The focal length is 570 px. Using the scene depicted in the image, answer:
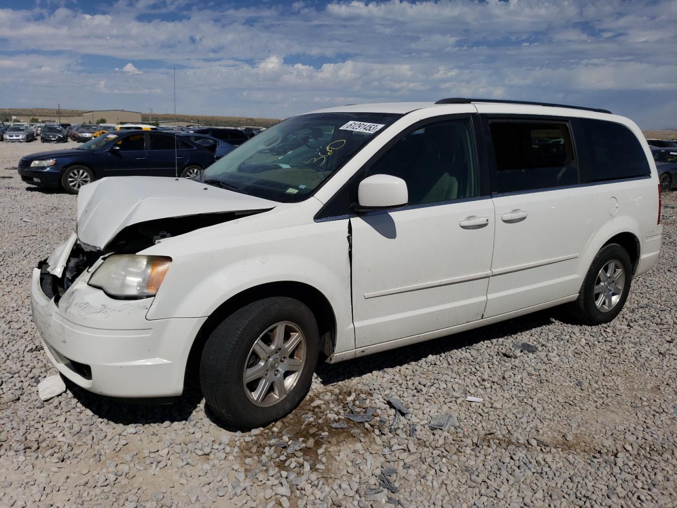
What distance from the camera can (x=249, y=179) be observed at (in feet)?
12.9

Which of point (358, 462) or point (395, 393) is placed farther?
point (395, 393)

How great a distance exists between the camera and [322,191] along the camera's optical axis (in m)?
3.41

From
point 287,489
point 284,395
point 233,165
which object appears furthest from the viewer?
point 233,165

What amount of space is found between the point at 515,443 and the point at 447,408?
510mm

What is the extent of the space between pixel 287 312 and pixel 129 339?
855mm

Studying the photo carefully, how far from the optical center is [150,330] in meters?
2.92

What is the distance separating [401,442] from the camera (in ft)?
10.9

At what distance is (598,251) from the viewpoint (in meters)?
4.91

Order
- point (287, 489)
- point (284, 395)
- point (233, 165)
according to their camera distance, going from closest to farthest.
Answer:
point (287, 489) → point (284, 395) → point (233, 165)

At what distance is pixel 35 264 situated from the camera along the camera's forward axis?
659 cm

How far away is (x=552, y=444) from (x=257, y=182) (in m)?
2.46

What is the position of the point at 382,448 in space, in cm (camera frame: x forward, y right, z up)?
(327, 25, -111)

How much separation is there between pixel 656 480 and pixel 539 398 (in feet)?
3.11

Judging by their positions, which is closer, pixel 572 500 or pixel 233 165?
pixel 572 500

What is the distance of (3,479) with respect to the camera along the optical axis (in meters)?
2.86

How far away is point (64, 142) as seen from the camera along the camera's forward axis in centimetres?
4575

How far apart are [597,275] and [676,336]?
3.13ft

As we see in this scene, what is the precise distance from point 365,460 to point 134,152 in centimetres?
1209

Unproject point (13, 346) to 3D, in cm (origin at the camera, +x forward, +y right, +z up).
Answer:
(434, -247, -71)

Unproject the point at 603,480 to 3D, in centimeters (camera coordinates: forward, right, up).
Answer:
(305, 141, -121)

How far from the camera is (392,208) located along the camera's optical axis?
3598mm

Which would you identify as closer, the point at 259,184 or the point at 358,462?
the point at 358,462
